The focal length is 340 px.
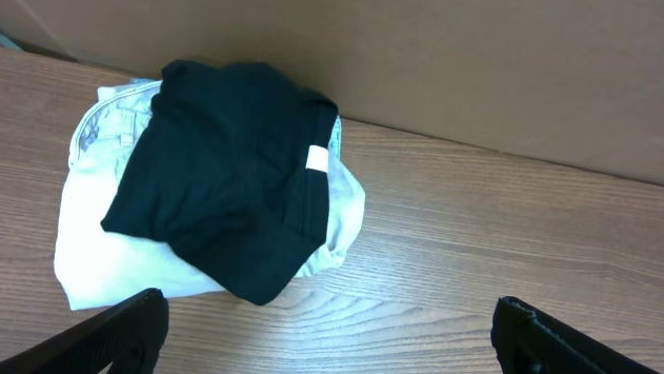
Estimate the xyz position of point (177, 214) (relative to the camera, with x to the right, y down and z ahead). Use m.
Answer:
(-0.152, 0.027, 0.334)

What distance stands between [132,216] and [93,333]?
0.283 meters

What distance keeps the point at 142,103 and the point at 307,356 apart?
352 millimetres

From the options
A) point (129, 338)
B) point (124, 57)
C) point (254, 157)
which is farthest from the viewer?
point (124, 57)

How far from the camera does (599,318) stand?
1.632 ft

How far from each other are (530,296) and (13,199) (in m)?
0.690

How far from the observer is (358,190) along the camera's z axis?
397mm

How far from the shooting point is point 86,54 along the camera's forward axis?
1.502ft

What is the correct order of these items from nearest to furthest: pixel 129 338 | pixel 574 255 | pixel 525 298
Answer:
1. pixel 129 338
2. pixel 525 298
3. pixel 574 255

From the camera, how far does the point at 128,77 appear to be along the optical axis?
1.589 feet

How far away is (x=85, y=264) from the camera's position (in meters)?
0.316

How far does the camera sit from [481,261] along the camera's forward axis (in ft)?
1.614

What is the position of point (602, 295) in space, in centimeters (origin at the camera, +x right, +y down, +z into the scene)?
(40.9, 16.4, 51.0)

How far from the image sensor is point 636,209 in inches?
22.55

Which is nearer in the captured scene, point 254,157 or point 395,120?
point 254,157

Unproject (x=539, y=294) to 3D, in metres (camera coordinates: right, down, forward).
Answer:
(0.302, 0.156, 0.492)

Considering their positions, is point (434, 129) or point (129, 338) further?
point (434, 129)

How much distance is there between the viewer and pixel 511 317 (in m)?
0.086

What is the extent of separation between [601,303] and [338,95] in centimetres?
49.7

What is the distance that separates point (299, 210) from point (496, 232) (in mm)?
326

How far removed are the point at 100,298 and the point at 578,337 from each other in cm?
38.4

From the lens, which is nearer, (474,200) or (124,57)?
(124,57)

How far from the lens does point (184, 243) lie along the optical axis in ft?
1.094
